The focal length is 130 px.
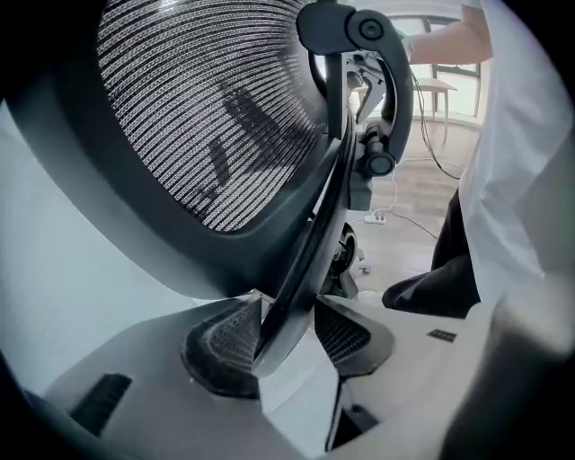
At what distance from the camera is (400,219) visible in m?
1.074

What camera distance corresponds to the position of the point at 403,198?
1152 mm

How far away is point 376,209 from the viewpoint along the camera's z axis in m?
1.235

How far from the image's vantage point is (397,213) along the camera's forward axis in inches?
43.87

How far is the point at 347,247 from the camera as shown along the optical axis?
0.395m

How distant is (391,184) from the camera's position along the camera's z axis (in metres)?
1.298

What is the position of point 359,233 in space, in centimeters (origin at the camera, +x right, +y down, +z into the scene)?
(67.8, 3.5, 120.1)

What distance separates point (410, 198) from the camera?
111.8 cm

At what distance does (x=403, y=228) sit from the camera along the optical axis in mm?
1020

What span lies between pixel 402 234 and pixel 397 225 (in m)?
0.091

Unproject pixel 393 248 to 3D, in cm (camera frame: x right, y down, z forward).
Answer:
(90.5, 16.3, 98.8)

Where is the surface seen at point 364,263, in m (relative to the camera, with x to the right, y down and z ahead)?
(0.644, 0.291, 1.048)

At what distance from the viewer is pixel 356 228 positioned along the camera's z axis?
48.73 inches
